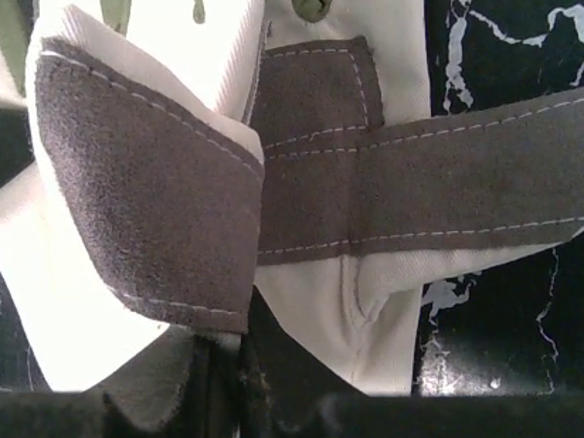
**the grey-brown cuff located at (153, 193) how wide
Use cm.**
3.2 cm

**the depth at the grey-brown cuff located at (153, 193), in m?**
0.090 m

